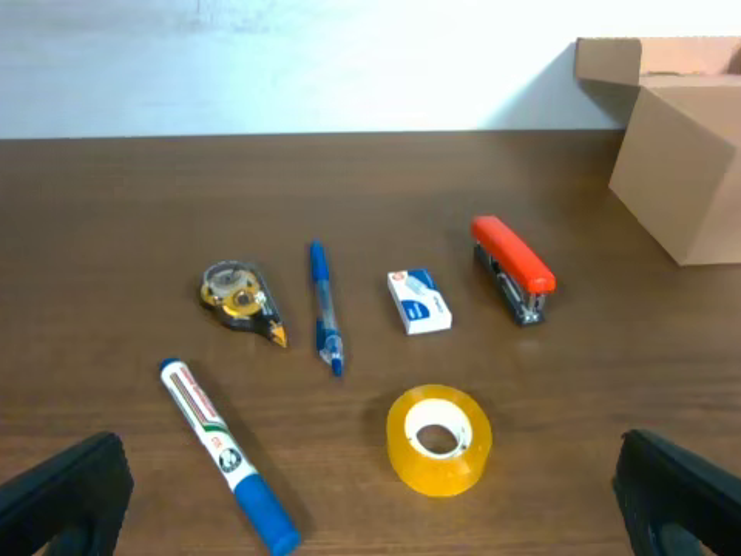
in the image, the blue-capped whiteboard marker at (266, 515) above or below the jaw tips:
Below.
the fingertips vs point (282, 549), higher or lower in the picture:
Higher.
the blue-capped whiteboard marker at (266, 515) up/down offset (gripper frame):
Down 12.6 cm.
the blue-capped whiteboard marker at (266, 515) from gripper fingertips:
16.2 cm.
